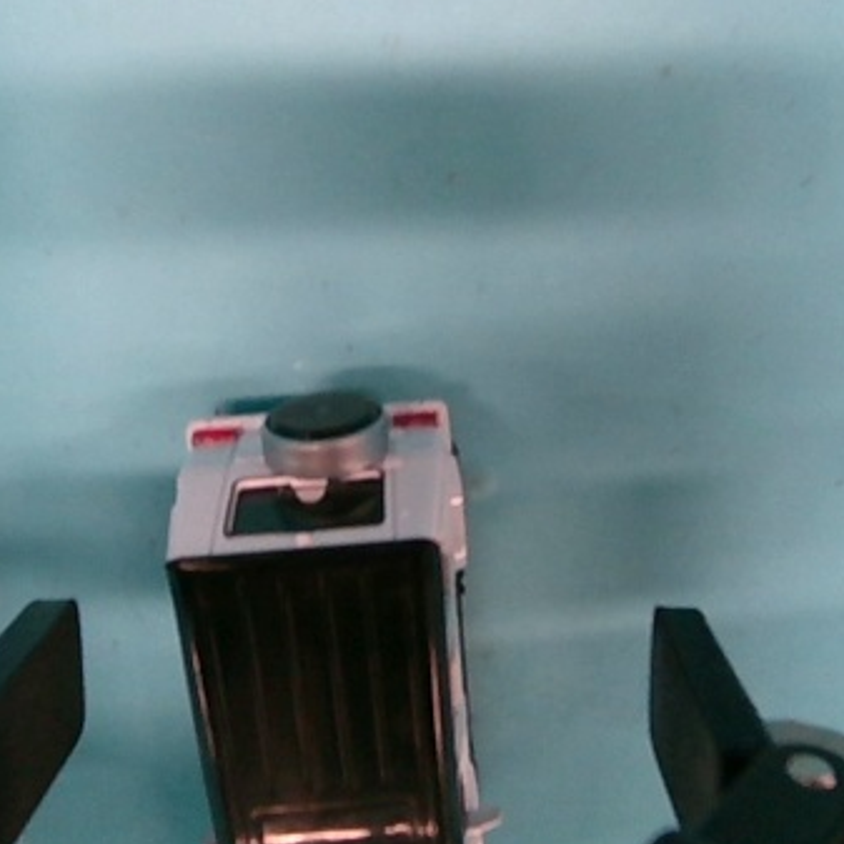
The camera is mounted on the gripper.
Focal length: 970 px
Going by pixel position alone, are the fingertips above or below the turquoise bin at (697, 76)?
In the photo, the fingertips are below the turquoise bin at (697, 76).
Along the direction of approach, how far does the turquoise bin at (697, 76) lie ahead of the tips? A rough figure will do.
About 0.03 meters along the axis.
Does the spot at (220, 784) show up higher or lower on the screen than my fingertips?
The spot at (220, 784) is lower in the image.
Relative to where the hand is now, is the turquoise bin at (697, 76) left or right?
Right, judging by the image.
